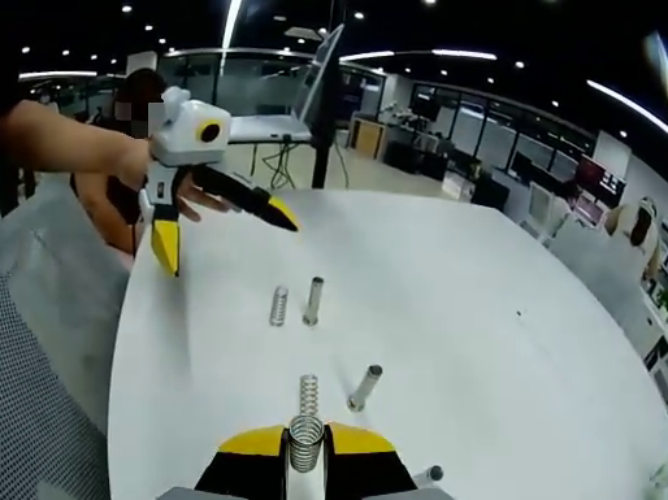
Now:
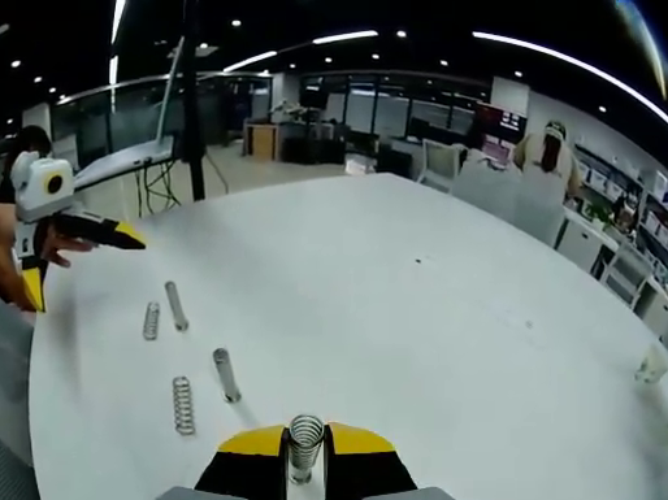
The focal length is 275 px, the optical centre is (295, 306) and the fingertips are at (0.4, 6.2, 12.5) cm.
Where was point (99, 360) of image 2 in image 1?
[211, 333]
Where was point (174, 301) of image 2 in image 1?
[315, 297]
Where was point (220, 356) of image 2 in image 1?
[374, 372]
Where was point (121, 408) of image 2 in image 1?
[236, 392]
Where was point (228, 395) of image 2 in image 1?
[352, 401]
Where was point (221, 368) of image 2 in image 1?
[368, 381]
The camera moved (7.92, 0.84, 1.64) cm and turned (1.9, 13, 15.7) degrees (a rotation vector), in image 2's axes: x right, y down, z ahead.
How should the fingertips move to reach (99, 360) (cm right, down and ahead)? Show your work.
Same point in image 1: (211, 333)
Lens distortion: too large to triangulate
Depth by eye ~ 24.4 cm
Right of the camera ~ -21.8 cm
Down from the camera ~ 6.0 cm
Offset = (right, down, depth) - fingertips = (-21.8, 6.0, 24.4) - (0.4, 6.2, 12.5) = (-22.2, -0.2, 11.9) cm
If I closed now, would that point be between the fingertips? no
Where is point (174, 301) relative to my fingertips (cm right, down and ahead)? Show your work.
Same point in image 1: (315, 297)
Lens distortion: too large to triangulate
Depth by eye ~ 26.4 cm
Right of the camera ~ -12.5 cm
Down from the camera ~ -0.5 cm
Offset = (right, down, depth) - fingertips = (-12.5, -0.5, 26.4) - (0.4, 6.2, 12.5) = (-12.9, -6.7, 13.9) cm
If I closed now, would that point be between the fingertips? no
